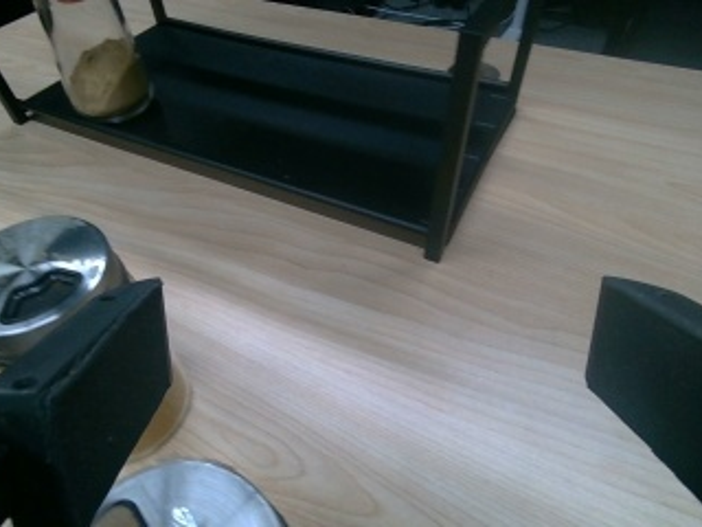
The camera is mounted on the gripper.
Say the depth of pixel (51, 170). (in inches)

approximately 16 in

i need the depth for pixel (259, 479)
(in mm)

approximately 224 mm

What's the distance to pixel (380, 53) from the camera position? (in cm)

approximately 56 cm

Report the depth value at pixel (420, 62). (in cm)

approximately 54 cm

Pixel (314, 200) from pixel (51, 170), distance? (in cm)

approximately 24 cm

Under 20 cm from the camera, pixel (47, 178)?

no

